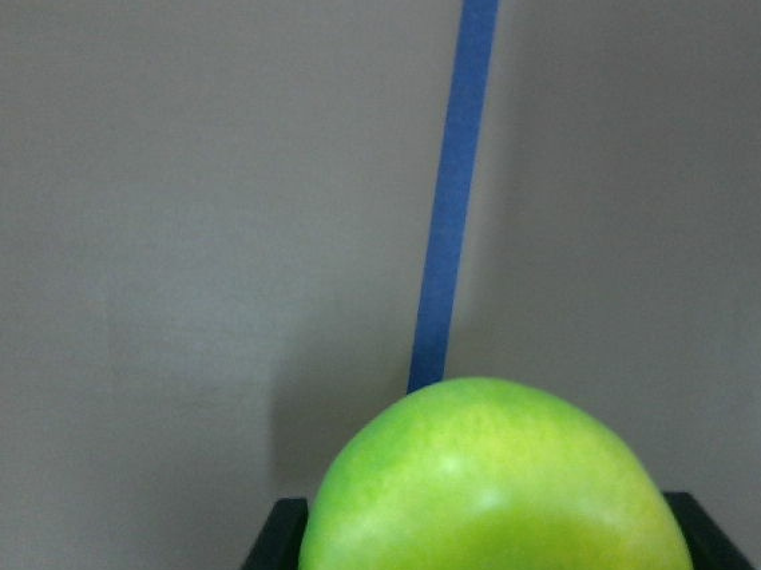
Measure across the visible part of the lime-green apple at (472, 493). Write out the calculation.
Real size ≈ 7.4 cm
Edge pixels: (317, 493), (660, 493)
Size in the image = 660 - 317 = 343 px
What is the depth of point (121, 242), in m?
0.170
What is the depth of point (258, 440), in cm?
18.0
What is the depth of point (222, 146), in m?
0.171
